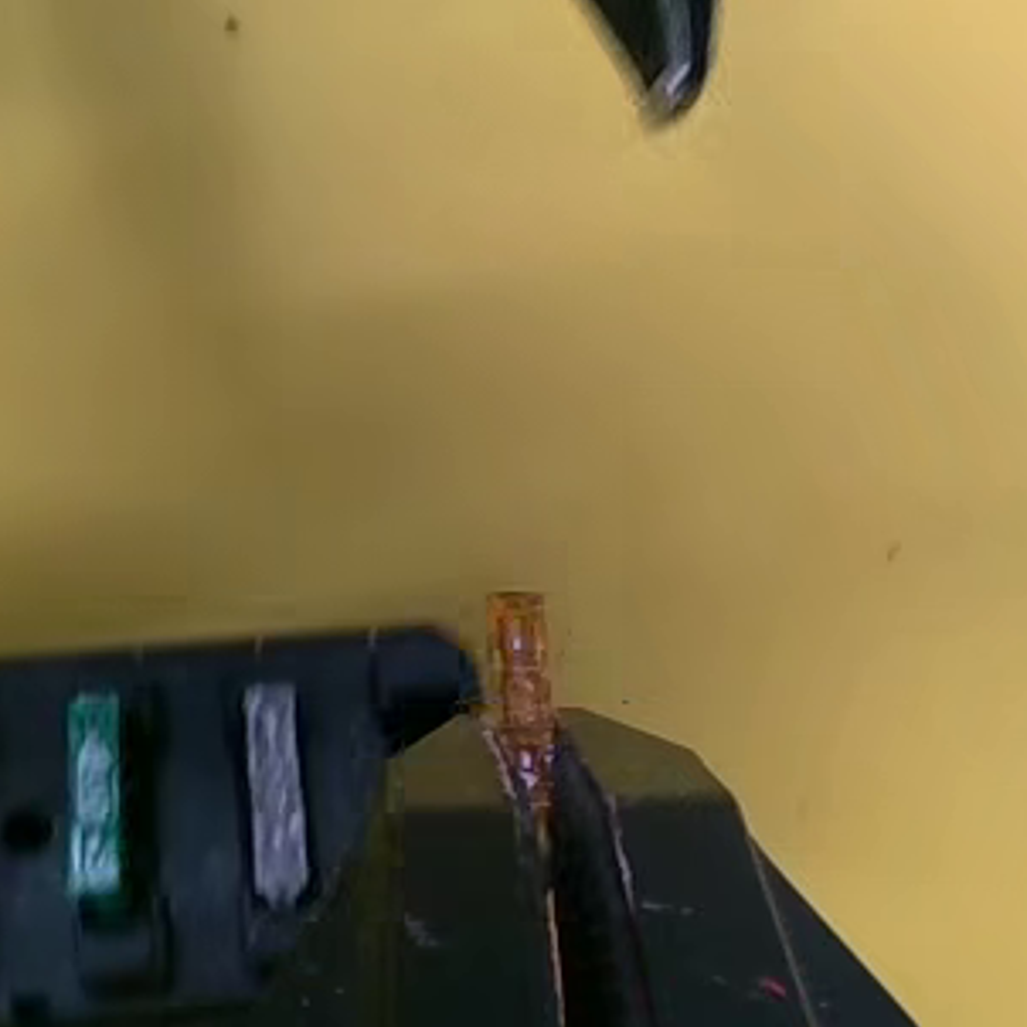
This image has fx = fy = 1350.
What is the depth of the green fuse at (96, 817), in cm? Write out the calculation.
True size: about 2.0 cm
Edges: (96, 695), (96, 909)
Size in the image = 909 - 695 = 214 px
Depth = focal length * true size / size in the image = 1350 * 2.0 / 214 = 12.6 cm
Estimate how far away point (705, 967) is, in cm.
6.7
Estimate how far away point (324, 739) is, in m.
0.13
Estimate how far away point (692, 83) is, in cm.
9.3
